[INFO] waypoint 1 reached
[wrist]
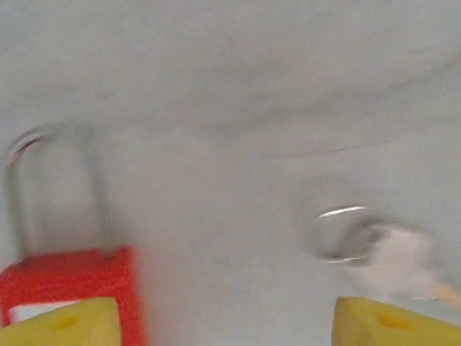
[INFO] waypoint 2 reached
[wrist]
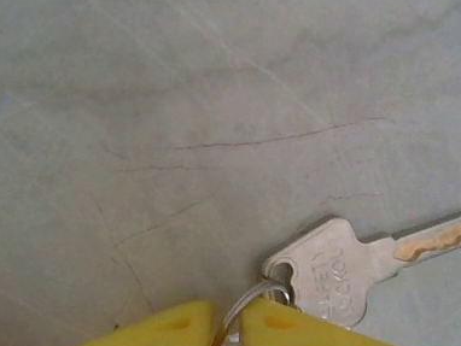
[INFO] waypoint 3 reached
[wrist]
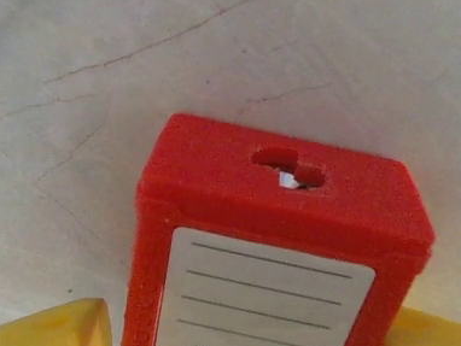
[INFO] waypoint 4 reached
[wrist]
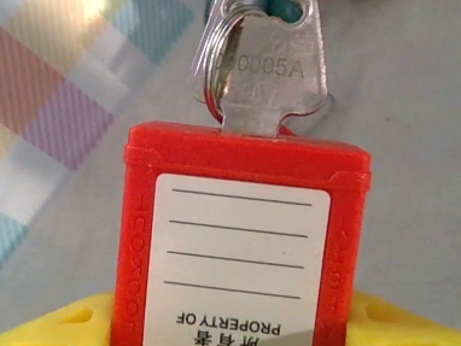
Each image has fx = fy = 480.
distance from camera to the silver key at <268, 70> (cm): 8.0
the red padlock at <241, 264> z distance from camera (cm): 7.3
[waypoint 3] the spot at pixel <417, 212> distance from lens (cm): 6.7
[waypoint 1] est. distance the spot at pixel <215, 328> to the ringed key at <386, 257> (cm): 6.1
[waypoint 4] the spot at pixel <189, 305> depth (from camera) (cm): 7.5
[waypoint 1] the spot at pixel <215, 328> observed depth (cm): 16.1
